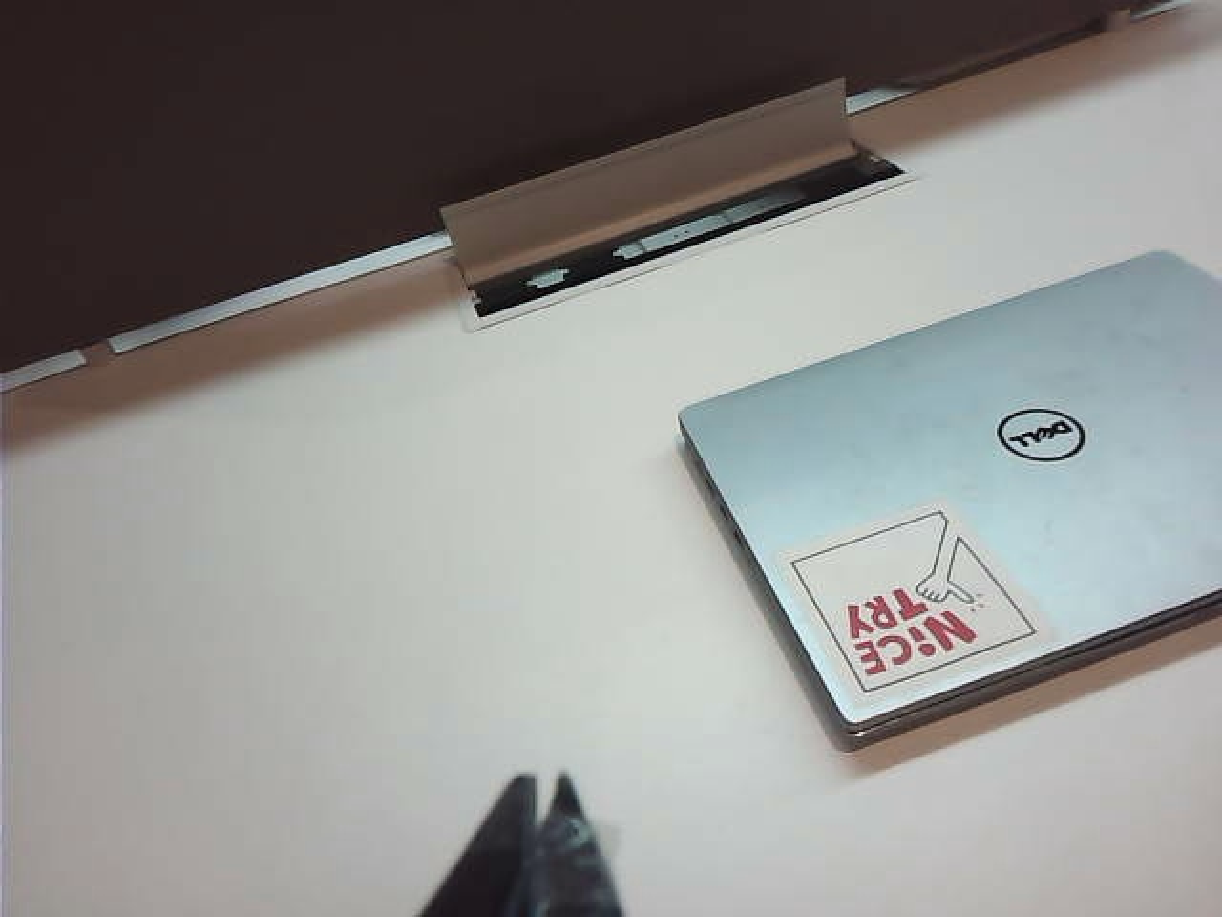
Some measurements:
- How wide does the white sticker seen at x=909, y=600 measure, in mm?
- About 85 mm.
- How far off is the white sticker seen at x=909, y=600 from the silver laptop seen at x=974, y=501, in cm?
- Around 6.9 cm.
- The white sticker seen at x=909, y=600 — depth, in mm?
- Looks like 385 mm.
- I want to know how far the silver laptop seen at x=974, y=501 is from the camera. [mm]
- It's 419 mm away.
